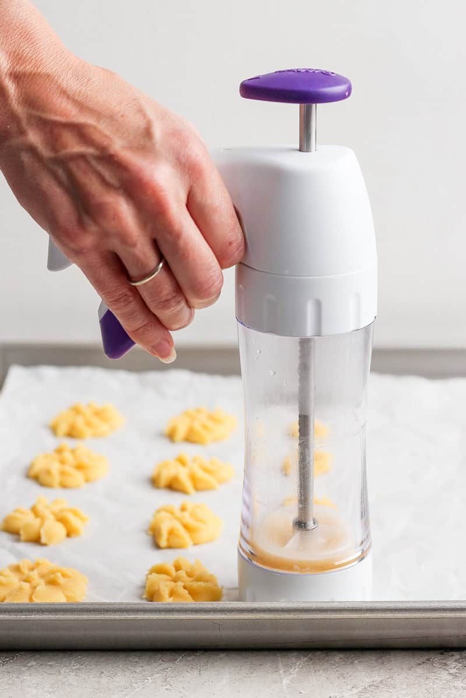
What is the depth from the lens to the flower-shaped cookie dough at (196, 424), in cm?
88.4
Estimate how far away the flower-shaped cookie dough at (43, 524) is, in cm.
77.2
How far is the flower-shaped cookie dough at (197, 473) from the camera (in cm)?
82.7
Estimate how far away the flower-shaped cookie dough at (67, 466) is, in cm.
83.7
